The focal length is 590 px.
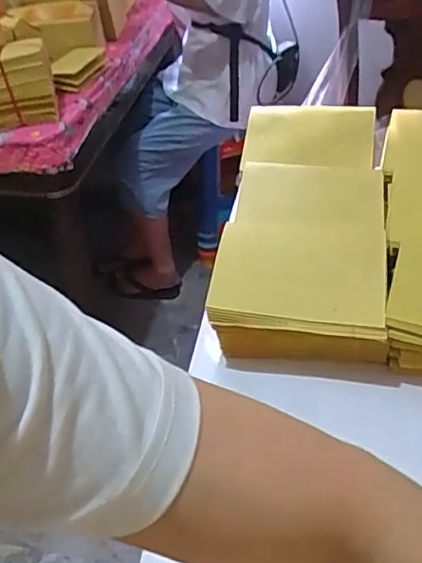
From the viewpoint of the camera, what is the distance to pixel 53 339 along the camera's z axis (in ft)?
0.640

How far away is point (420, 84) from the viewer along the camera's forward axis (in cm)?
144.9

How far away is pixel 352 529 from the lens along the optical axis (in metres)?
0.234

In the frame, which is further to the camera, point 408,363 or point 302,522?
point 408,363

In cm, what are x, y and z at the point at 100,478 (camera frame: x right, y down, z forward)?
(-3.6, 6.3, 19.6)

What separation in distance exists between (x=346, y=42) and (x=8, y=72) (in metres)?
0.765

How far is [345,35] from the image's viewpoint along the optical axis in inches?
52.85

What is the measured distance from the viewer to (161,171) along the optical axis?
5.785 ft

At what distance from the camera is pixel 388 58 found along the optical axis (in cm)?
136.5

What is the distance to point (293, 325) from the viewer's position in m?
0.542

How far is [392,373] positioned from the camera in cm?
59.0

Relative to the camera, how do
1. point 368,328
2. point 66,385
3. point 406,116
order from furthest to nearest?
1. point 406,116
2. point 368,328
3. point 66,385

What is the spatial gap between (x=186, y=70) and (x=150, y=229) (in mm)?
495

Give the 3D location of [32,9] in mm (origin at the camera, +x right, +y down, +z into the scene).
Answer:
(-503, -766, 1610)

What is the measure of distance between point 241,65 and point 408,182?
1093 millimetres

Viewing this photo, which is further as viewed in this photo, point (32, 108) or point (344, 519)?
point (32, 108)

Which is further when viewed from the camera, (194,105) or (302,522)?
(194,105)

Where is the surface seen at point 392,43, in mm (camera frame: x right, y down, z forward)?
(414, -544, 1326)

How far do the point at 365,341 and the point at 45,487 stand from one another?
0.397 metres

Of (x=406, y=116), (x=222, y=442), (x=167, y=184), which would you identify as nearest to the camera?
(x=222, y=442)

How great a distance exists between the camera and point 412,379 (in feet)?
1.867

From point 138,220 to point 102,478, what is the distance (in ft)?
5.501
